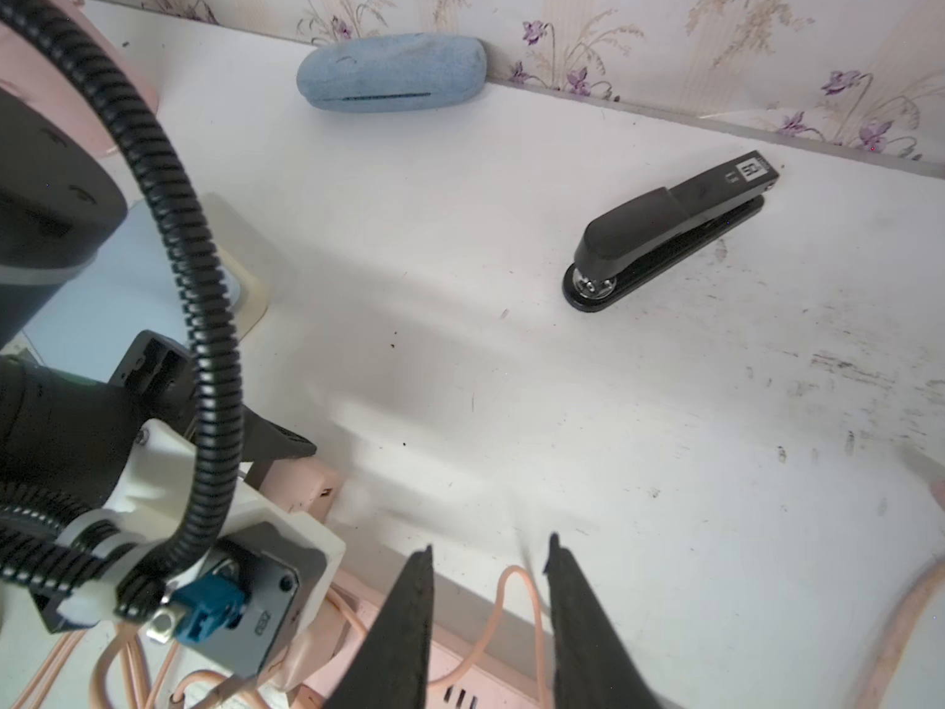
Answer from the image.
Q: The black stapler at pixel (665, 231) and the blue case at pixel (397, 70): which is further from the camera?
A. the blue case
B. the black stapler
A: A. the blue case
